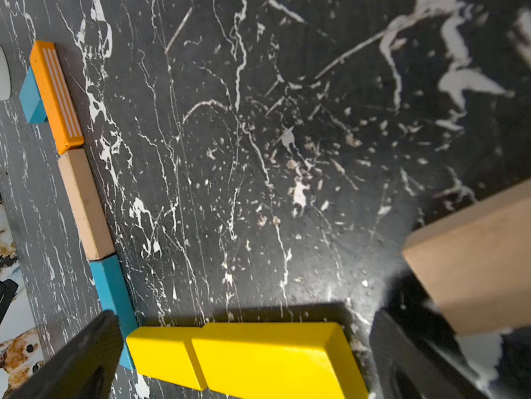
how far to the blurred tan block at (528, 249) from gripper tips in each direction
(in mm) No need to be exact. Format: JSON Positive means right and up and forward.
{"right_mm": 63, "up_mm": 44, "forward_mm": -14}

